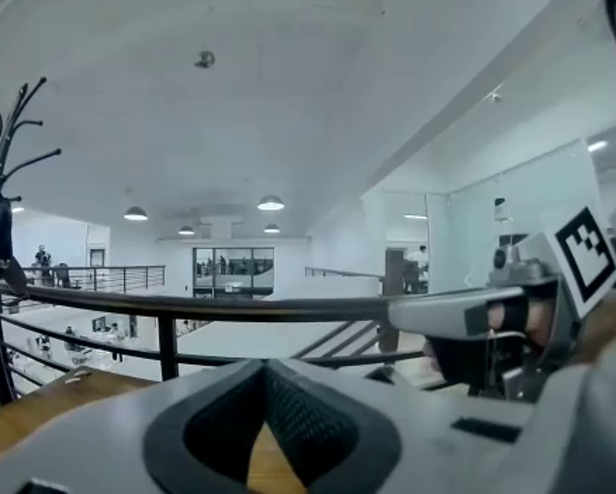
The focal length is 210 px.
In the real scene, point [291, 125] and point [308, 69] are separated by 4 feet, point to point.
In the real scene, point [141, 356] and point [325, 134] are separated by 14 feet, point to point.
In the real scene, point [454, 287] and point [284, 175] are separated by 15 feet, point to point.
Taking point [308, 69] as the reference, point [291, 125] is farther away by 4 feet.
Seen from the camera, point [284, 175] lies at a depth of 18 feet.
